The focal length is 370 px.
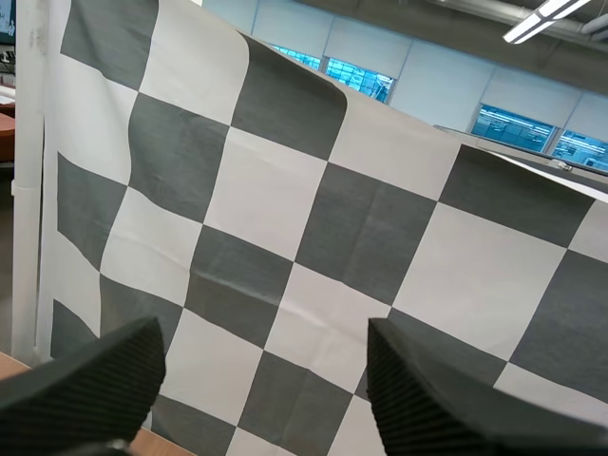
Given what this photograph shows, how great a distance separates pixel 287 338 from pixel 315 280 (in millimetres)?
109

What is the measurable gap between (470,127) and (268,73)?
5207mm

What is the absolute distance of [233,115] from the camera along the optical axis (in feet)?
1.71

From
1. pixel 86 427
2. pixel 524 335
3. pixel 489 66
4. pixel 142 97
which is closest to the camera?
pixel 86 427

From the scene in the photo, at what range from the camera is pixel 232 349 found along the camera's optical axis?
59.6 centimetres

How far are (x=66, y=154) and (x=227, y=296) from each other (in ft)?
1.19

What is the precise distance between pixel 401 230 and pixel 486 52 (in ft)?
17.17

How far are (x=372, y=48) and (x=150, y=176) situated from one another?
5195 mm

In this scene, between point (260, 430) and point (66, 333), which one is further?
point (66, 333)

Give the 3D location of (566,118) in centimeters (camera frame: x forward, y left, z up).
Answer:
(479.8, -342.8, 149.8)

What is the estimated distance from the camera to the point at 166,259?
1.956 ft

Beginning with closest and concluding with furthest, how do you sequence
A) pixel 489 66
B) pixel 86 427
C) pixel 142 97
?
1. pixel 86 427
2. pixel 142 97
3. pixel 489 66

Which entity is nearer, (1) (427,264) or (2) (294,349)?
(1) (427,264)

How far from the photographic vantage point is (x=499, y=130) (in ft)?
16.59

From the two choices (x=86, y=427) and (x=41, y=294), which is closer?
(x=86, y=427)

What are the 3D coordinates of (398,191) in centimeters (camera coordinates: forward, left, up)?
(46.2, -11.6, 5.1)

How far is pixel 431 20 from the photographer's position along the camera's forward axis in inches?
184.76

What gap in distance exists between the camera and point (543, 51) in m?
4.51

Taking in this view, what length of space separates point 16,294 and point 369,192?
0.74 metres

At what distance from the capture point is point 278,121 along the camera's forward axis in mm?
501

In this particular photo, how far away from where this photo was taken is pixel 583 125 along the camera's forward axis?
15.625ft

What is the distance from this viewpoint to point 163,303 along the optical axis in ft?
2.02

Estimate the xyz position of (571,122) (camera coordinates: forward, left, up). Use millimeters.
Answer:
(4796, -3489, 1447)
